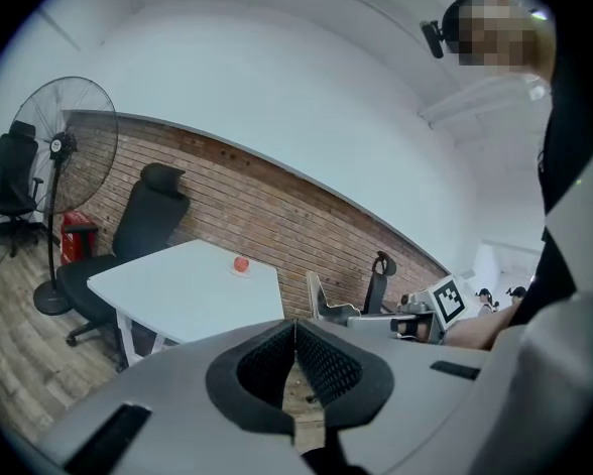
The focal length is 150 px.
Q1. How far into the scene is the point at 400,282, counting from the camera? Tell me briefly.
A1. Roughly 1.493 m from the viewpoint.

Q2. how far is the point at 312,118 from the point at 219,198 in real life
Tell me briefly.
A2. Estimated: 0.866 m.

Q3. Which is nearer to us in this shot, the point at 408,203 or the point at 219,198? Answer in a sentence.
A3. That's the point at 219,198.

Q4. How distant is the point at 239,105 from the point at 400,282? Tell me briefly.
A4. ~2.205 m

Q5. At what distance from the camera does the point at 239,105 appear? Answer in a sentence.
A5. That's 0.805 m.

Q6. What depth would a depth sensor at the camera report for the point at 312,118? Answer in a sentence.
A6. The camera is 0.928 m from the point at 312,118.

